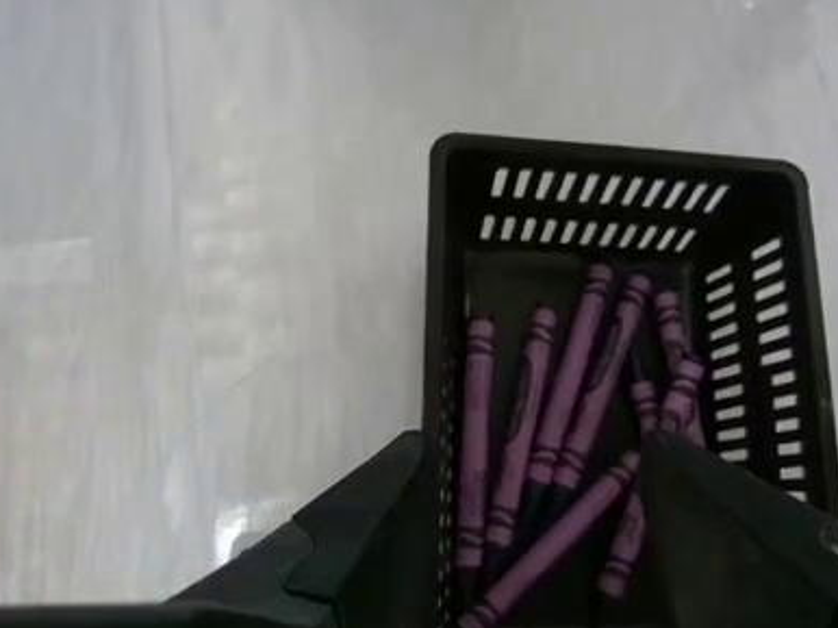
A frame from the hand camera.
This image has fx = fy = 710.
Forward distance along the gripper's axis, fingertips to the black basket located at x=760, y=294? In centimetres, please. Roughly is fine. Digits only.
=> 12
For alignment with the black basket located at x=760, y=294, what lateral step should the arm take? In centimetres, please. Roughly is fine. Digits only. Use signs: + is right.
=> +8
